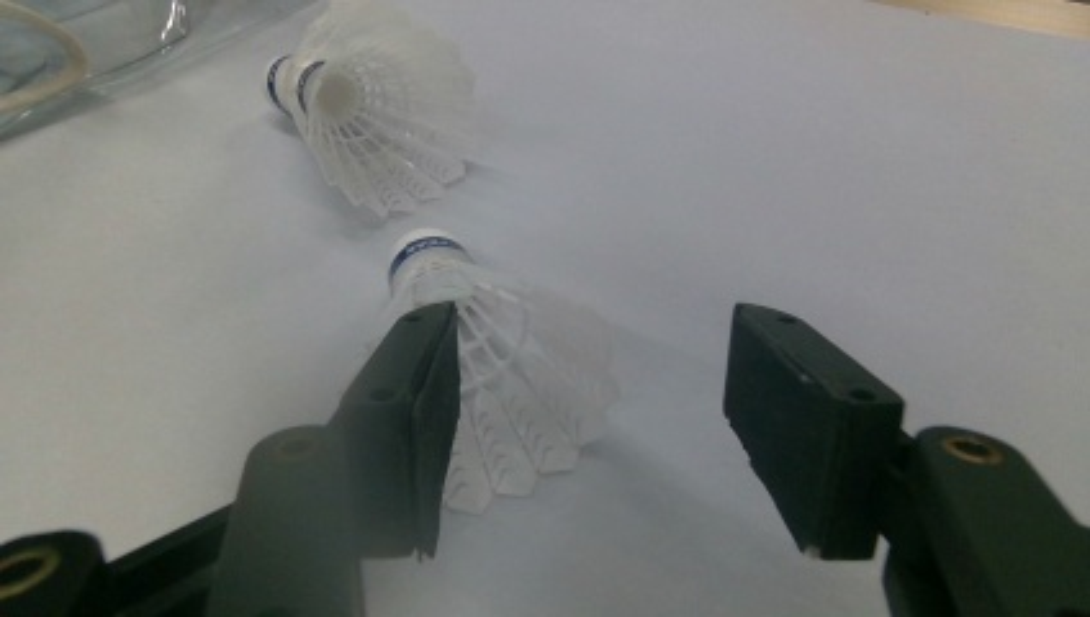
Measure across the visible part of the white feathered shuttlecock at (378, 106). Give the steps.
Actual span: about 6.6 cm
Opposite edges: (322, 166), (444, 39)
Apparent span = sqrt((444 - 322)^2 + (166 - 39)^2) = 176 px
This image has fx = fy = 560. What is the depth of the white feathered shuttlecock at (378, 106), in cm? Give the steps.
Depth = focal length * actual span / apparent span = 560 * 6.6 / 176 = 21.0 cm
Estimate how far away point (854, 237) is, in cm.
18.8
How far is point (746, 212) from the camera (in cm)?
19.9
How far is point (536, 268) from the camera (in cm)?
18.7
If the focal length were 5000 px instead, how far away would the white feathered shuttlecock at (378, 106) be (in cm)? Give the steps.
Depth = focal length * actual span / apparent span = 5000 * 6.6 / 176 = 187.5 cm
